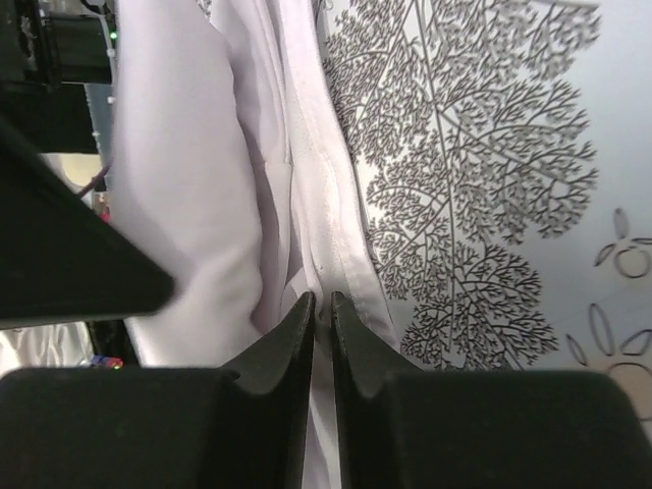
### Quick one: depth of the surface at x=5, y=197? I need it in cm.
9.7 cm from the camera.

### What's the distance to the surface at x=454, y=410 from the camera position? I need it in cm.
Approximately 3.2 cm.

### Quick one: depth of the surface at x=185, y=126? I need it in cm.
It's about 12.9 cm away.

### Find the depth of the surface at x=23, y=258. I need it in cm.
It's roughly 9.6 cm from the lens.

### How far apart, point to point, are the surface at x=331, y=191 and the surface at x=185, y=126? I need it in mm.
Roughly 52 mm.

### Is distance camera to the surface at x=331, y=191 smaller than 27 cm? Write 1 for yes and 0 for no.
1

